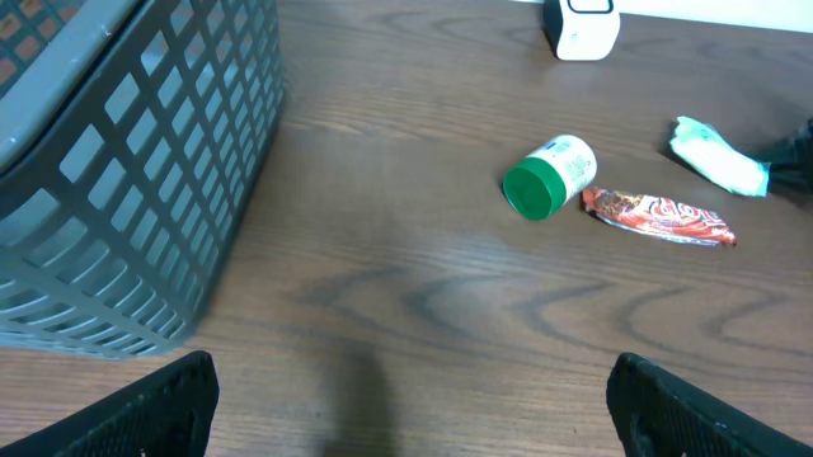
How long is the packet near (648,215), as best you can tell?
A) 9.8 cm
B) 53.2 cm
C) 30.3 cm
D) 17.3 cm
D
From where this photo was taken, how far away is the packet near (648,215)?
A) 23.3 cm
B) 45.6 cm
C) 89.4 cm
B
